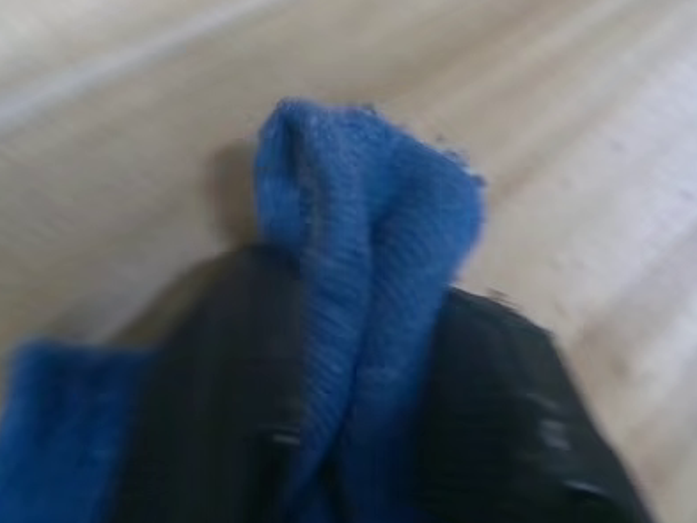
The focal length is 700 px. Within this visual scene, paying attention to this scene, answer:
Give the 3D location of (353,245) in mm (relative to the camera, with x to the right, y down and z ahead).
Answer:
(0, -2, 83)

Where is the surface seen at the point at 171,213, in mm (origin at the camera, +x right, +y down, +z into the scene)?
(-28, -8, 108)

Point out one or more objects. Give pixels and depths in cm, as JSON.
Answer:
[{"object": "blue sock", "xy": [364, 208], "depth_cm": 8.7}]

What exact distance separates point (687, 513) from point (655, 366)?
27 millimetres

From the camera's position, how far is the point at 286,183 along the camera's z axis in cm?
9.4

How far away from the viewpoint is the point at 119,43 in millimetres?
118

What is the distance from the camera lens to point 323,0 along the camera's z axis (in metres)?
0.14

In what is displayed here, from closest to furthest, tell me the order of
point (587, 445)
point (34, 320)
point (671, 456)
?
point (587, 445), point (34, 320), point (671, 456)

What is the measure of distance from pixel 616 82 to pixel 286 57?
7.7cm

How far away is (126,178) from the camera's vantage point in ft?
0.36

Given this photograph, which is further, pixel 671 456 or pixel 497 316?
pixel 671 456

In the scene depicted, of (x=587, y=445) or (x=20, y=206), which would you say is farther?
(x=20, y=206)

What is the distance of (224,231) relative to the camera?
0.360ft

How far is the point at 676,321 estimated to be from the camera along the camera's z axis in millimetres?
146

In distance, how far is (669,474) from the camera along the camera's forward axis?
133 mm

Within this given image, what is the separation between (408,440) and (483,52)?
98 mm

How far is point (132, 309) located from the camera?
10.0 centimetres
